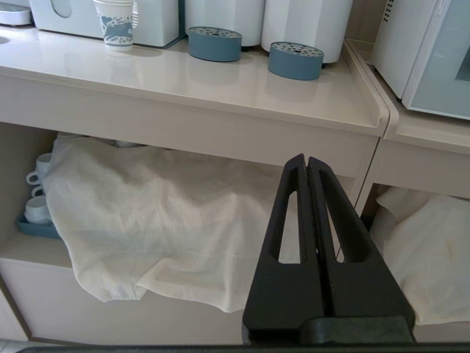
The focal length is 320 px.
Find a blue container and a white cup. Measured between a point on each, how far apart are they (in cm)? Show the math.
Blue container: at (294, 62), depth ≈ 65.6 cm
White cup: at (35, 211), depth ≈ 81.8 cm
Gap in the image plane ≈ 73.7 cm
Depth gap = 81.8 - 65.6 = 16.2 cm
Straight-line distance = sqrt(gap in the image plane^2 + depth gap^2) = sqrt(73.7^2 + 16.2^2) = 75.5 cm
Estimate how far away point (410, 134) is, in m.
0.523
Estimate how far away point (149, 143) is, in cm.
57.0
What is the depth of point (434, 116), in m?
0.611
